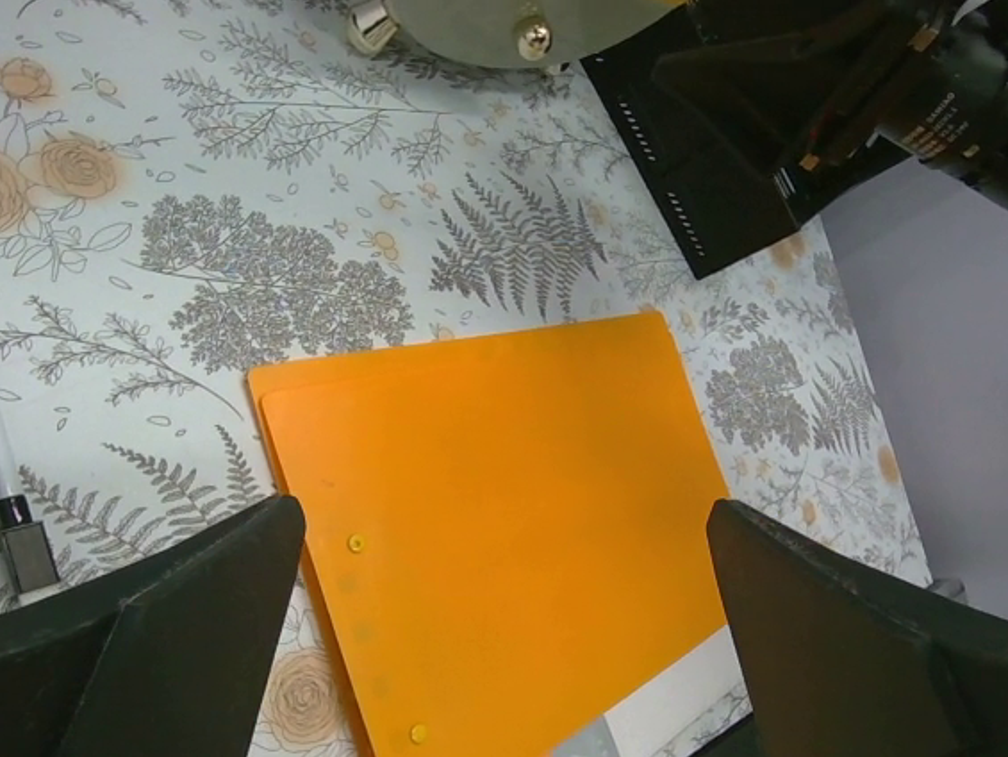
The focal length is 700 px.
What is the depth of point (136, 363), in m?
0.28
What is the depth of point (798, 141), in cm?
32.4
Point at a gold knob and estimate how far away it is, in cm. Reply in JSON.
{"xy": [534, 33], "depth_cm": 39.3}
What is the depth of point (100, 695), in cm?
7.9
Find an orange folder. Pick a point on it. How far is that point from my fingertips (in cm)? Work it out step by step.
Where the fingertips would meet: at (504, 516), depth ≈ 14.9 cm
Orange folder: at (507, 491), depth ≈ 37.3 cm
Ahead = object depth − fingertip depth = 37.3 − 14.9 = 22.4 cm
Right of the fingertips ≈ 0.0 cm
Down from the fingertips ≈ 1.4 cm
Total distance = √(ahead² + right² + down²) = √(22.4² + 0.0² + 1.4²) = 22.4 cm
